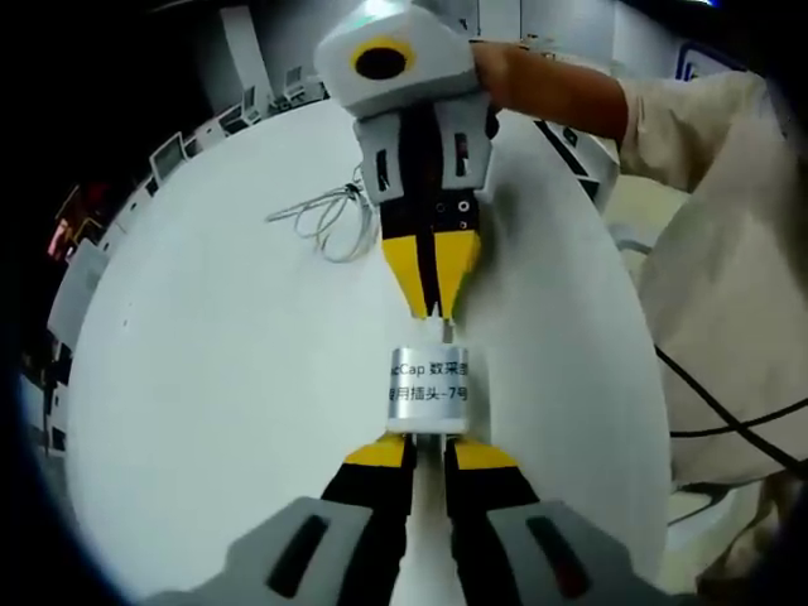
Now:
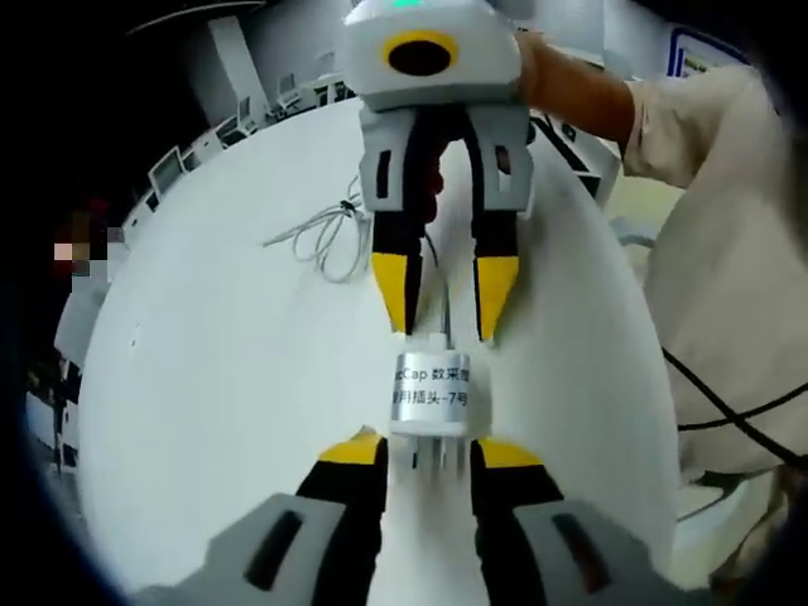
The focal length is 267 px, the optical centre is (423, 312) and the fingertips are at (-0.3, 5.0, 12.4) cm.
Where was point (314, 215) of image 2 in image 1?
[319, 195]
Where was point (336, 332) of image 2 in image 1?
[336, 312]
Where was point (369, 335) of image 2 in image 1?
[372, 319]
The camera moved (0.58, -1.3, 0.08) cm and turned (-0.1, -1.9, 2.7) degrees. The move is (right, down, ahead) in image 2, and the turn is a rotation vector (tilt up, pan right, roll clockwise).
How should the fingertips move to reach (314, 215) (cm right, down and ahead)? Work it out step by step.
Same point in image 1: (319, 195)
Lens distortion: too large to triangulate
Depth ≈ 24.8 cm
Right of the camera ≈ -11.3 cm
Down from the camera ≈ -10.1 cm
From the fingertips = (right, down, depth) − fingertips = (-11.3, -10.1, 24.8) − (-0.3, 5.0, 12.4) = (-11.0, -15.1, 12.4) cm
Would the fingertips close on that exact spot? no
